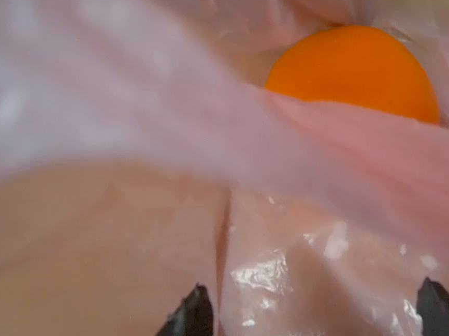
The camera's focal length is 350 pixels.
Out of the point at (357, 319) and the point at (187, 286), which one is the farther away?
1) the point at (357, 319) 2) the point at (187, 286)
2)
Is it the case that the point at (310, 335) lies farther from the camera than the point at (154, 280)?
1) Yes 2) No
2)
What is the depth value of the point at (243, 329)?
1) 0.148 m 2) 0.315 m 3) 0.069 m 4) 0.032 m
1)
From where the camera sits, does the point at (146, 304) lie nearer than the point at (269, 324)?
1) Yes 2) No
2)
Measure how far the point at (154, 280) and the point at (146, 304) are from each other.
0.009 m.
